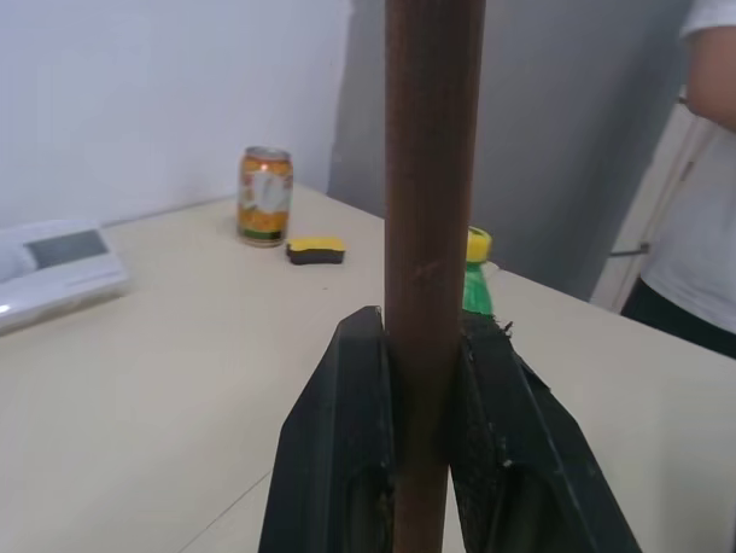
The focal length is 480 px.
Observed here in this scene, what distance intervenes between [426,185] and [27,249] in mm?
455

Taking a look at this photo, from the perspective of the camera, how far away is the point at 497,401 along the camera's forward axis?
6.4cm

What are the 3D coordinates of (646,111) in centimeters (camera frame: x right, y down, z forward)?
(47.6, -28.2, 80.2)

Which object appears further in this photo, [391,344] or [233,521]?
[233,521]

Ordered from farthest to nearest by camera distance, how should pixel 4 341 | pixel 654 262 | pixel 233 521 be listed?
pixel 654 262 > pixel 4 341 > pixel 233 521

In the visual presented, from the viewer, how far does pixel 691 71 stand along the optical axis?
609 mm

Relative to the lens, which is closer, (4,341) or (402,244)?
(402,244)

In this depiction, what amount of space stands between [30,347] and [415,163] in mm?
428

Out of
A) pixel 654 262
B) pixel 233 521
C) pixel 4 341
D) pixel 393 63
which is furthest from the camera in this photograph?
pixel 654 262

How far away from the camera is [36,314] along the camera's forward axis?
394 millimetres

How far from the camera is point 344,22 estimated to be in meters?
0.821

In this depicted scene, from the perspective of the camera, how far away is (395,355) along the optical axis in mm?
77

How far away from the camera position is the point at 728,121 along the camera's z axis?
0.592 metres

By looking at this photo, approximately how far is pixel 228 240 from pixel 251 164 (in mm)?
104

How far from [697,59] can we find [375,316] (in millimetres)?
718

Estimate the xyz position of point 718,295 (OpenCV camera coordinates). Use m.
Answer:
(0.511, 0.027, 0.680)

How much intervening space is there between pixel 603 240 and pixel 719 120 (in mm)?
309

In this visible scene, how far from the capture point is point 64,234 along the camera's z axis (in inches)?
17.33

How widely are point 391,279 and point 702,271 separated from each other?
0.783m

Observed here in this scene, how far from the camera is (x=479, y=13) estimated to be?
0.208 ft

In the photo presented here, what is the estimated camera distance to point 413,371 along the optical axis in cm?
7.6

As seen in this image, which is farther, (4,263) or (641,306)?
(641,306)

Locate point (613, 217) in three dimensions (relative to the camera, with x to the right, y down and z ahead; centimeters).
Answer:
(45.1, -10.7, 86.5)
